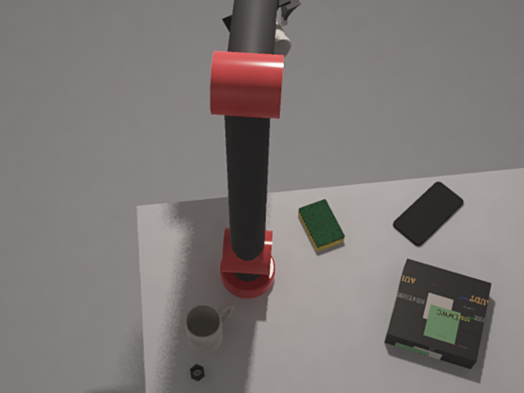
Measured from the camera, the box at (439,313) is 5.0 feet away.
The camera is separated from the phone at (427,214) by 5.5 feet.
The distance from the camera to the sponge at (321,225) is 5.3 feet.
